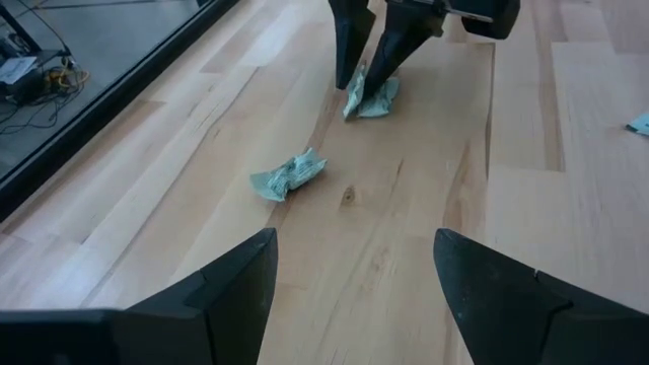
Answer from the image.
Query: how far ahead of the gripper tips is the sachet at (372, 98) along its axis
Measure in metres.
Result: 0.181 m.
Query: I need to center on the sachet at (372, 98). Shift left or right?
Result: Right.
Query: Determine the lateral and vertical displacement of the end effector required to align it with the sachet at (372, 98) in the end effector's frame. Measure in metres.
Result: Right: 0.026 m, up: 0.030 m.
